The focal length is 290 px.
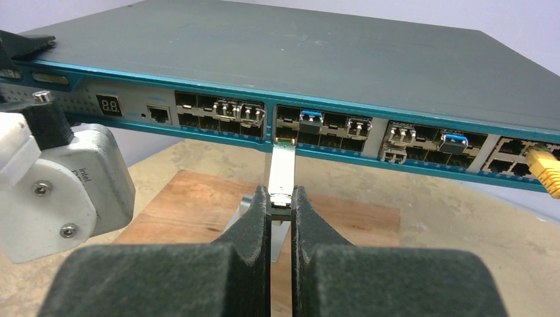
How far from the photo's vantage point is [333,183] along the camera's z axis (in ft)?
1.829

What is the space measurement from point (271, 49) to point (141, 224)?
398 mm

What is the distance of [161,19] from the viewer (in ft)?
0.954

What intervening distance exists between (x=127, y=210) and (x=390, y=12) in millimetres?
557

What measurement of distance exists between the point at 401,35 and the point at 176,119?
0.264m

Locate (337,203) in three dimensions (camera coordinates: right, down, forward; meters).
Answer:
(0.092, 0.071, 0.504)

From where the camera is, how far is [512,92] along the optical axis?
0.662ft

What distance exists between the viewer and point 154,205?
0.521 meters

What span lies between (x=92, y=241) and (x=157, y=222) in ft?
0.367

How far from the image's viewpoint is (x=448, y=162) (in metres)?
0.180

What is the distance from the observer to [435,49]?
27.7 cm

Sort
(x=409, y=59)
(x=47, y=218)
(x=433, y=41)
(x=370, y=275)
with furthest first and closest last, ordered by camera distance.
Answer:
(x=433, y=41) → (x=409, y=59) → (x=47, y=218) → (x=370, y=275)

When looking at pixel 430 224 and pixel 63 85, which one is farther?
pixel 430 224

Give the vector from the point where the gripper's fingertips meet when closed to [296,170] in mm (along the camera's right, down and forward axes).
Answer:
(24, -9, 445)

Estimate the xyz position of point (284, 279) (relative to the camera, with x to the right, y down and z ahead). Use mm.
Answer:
(0, 40, 99)

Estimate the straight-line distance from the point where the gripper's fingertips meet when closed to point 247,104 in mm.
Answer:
68

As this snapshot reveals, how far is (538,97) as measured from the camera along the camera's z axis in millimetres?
197

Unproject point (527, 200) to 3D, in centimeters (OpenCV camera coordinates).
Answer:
(43.0, 6.7, 50.3)

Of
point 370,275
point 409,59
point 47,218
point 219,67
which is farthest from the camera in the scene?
point 409,59

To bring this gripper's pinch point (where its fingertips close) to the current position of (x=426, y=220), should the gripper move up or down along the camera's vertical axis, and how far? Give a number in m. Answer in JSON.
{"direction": "down", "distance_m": 0.070}

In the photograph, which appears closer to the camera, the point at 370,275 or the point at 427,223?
the point at 370,275

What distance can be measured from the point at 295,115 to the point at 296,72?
0.132 feet

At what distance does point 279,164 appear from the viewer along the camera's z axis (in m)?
0.154

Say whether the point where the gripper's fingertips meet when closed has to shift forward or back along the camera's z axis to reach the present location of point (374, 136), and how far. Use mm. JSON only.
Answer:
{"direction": "forward", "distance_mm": 26}

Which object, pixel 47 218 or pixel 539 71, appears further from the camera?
pixel 539 71

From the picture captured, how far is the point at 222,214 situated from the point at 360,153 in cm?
36.4

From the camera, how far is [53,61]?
17.9cm
